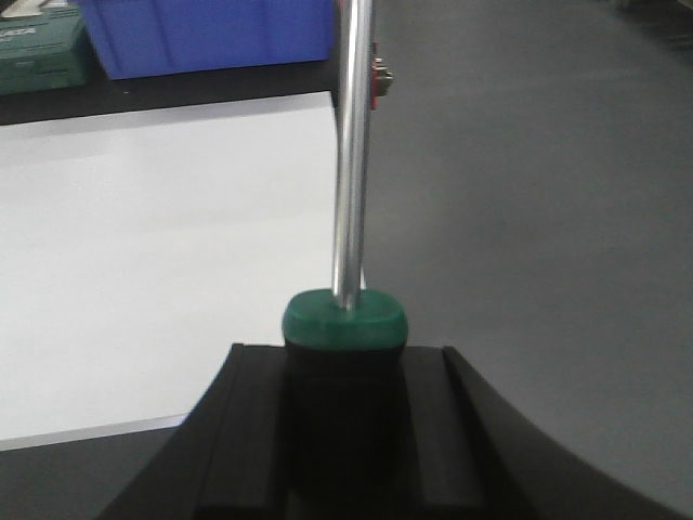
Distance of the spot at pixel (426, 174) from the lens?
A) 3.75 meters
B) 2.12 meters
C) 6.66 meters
B
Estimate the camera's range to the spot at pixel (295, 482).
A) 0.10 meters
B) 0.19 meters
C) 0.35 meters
A
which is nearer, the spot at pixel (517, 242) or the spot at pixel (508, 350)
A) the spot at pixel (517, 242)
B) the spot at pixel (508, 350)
B
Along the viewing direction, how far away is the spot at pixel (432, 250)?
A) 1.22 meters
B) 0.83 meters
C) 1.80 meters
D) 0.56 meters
C
